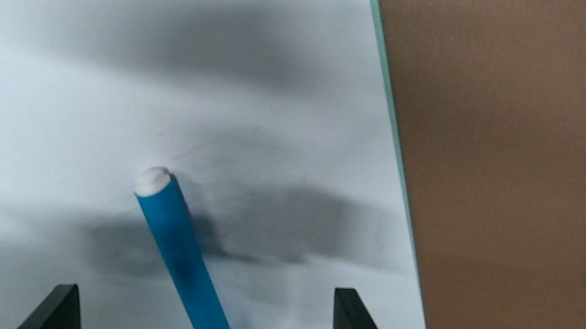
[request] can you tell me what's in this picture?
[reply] a blue marker-like stick with a white end is on a smudged white board beside a brown surface, with two dark gripper tips at the bottom edge.
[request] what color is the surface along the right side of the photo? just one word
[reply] brown
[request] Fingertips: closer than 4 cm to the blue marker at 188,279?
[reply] yes
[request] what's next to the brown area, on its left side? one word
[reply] board
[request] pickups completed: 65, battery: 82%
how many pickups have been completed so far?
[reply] 65 pickups
